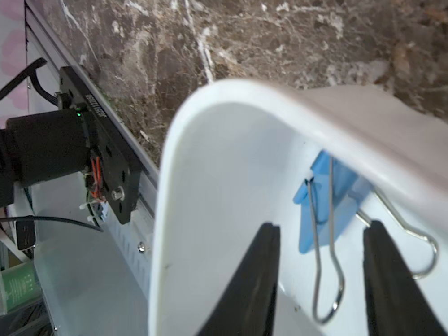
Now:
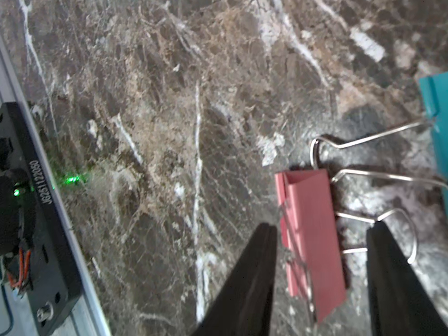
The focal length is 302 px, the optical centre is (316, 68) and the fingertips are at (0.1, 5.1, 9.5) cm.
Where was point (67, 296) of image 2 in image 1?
[129, 171]
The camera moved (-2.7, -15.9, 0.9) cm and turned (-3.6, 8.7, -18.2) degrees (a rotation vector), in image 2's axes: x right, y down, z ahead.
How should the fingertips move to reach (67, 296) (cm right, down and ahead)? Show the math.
Match in image 1: (129, 171)
Lens distortion: small
Corrected for the turn = (129, 171) rotated by (3.6, -8.7, 18.2) degrees = (39, 84)
Disparity in y = 84 - 296 = -212 px
Pixels from centre = 84 - 68 = 16 px
Depth = (focal length · move down - pixels from centre · move ahead) / disparity = (302 · (-15.9) - 16 · 0.9) / (-212) = (-4801.8 - 14.4) / (-212) = -4816.2 / (-212) = 22.7 cm
Right of the camera ≈ -18.8 cm
Down from the camera ≈ 16.1 cm
Offset = (right, down, depth) - fingertips = (-18.8, 16.1, 22.7) - (0.1, 5.1, 9.5) = (-18.9, 11.0, 13.2) cm
Between the fingers? no
